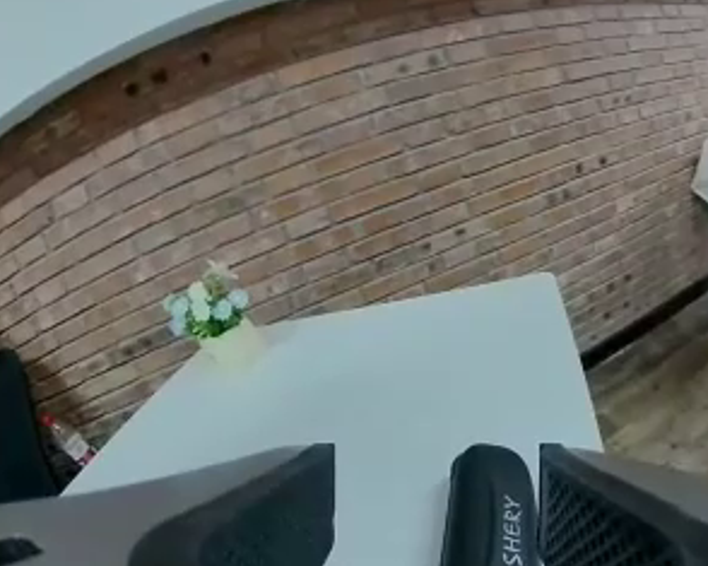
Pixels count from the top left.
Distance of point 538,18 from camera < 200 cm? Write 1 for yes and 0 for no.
1

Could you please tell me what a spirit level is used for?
A spirit level is used to check whether a surface is perfectly horizontal or vertical.

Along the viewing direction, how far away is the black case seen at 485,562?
18.9 cm.

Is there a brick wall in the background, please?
Yes, there is.

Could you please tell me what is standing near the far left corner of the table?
It is a small pot of pale blue and white flowers.

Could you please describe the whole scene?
A white table stands in front of a brick wall, with a small pot of pale flowers near its far left corner. A dark oblong case with white lettering lies between the gripper's fingers at the near side. A bottle with a red cap is at the left, and some wood-look floor shows at the right.

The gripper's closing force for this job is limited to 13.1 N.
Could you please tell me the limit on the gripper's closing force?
The closing force is limited to 13.1 N.

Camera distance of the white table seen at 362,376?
55.0 cm.

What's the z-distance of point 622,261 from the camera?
110.5 cm.

